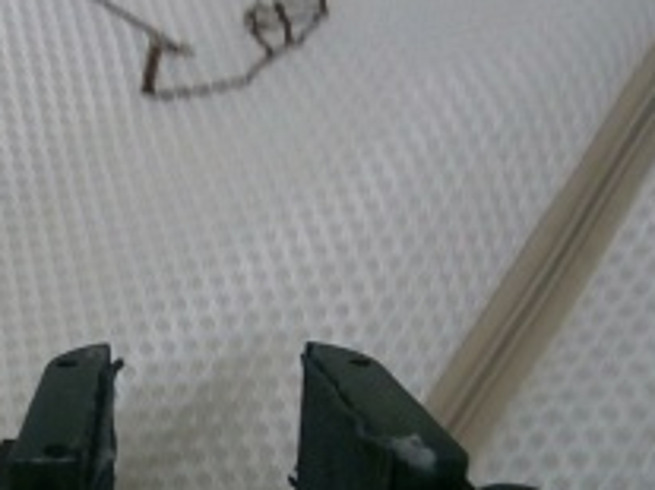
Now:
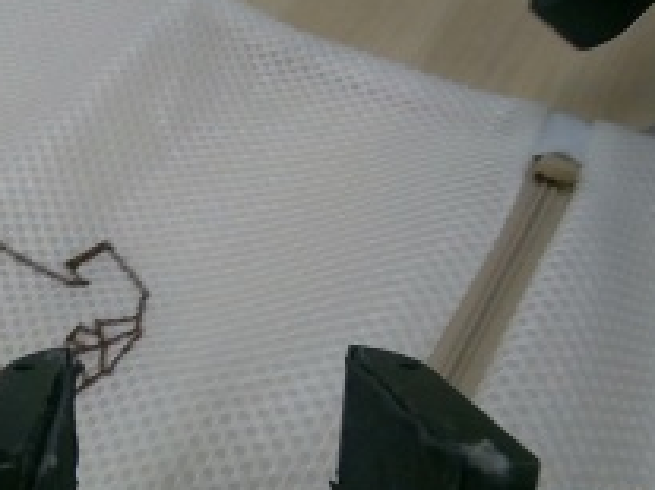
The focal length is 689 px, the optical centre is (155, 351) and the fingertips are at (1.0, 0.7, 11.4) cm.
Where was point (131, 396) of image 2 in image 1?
[319, 71]
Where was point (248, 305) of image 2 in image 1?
out of view
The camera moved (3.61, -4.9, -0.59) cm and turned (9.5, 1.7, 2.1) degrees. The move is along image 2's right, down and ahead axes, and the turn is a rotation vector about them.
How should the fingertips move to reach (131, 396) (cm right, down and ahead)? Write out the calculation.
In image 1: (319, 71)
Lens distortion: small
Corrected for the turn = (319, 71) rotated by (-9.5, -1.7, -2.1) degrees = (282, 193)
Parallax in y = 193 − 396 = -203 px
Pixels from centre = 193 − 351 = -158 px
Depth = (focal length × move down − pixels from centre × move ahead) / parallax = (689 × (-4.9) − (-158) × (-0.59)) / (-203) = (-3376.1 − 93.22) / (-203) = -3469.32 / (-203) = 17.1 cm
Right of the camera = (x − centre x) × depth / focal length = (131 − 155) × 17.1 / 689 = -0.6 cm
Down from the camera = (y − centre y) × depth / focal length = (396 − 351) × 17.1 / 689 = 1.1 cm
From the fingertips = (right, down, depth) − fingertips = (-0.6, 1.1, 17.1) − (1.0, 0.7, 11.4) = (-1.6, 0.4, 5.7) cm
Would the fingertips close on that exact spot? no
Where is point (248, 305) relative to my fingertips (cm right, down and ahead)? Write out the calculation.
In image 1: out of view, so can't triangulate
Depth by eye ≈ 18.4 cm
Right of the camera = (x − centre x) × depth / focal length = (248 − 155) × 18.4 / 689 = 2.5 cm
Down from the camera = (y − centre y) × depth / focal length = (305 − 351) × 18.4 / 689 = -1.2 cm
From the fingertips = (right, down, depth) − fingertips = (2.5, -1.2, 18.4) − (1.0, 0.7, 11.4) = (1.5, -1.9, 7.0) cm
Would the fingertips close on that exact spot? no
